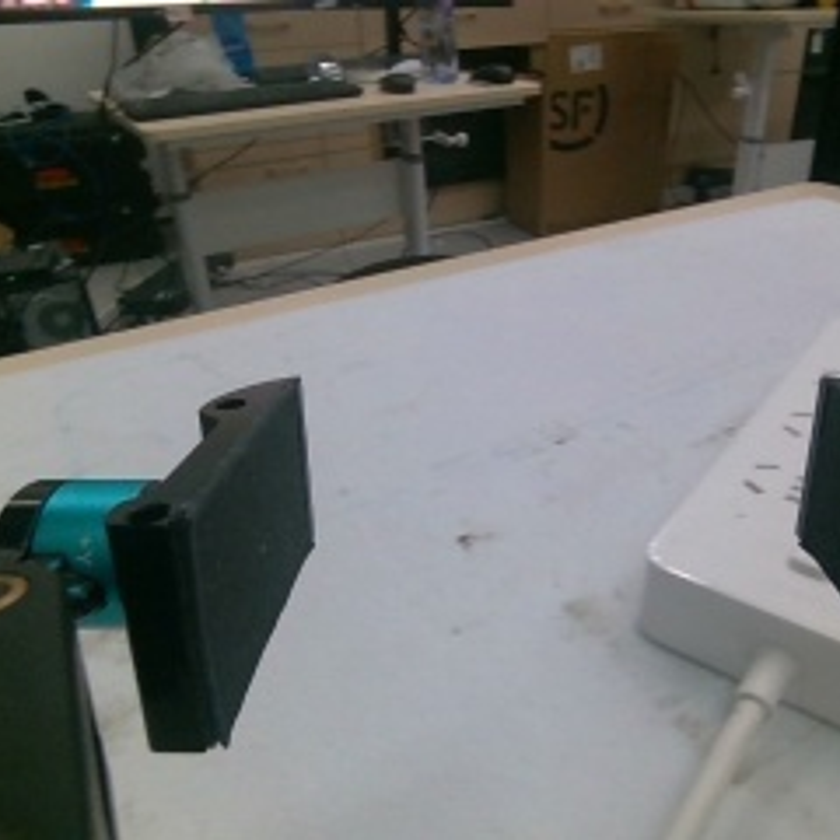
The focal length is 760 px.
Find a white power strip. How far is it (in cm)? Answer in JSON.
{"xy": [740, 593], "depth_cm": 20.7}
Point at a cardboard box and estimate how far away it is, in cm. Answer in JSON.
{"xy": [586, 155], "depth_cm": 255.1}
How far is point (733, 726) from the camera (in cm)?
19.3
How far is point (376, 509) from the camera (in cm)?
29.3
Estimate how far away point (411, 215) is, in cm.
197.5
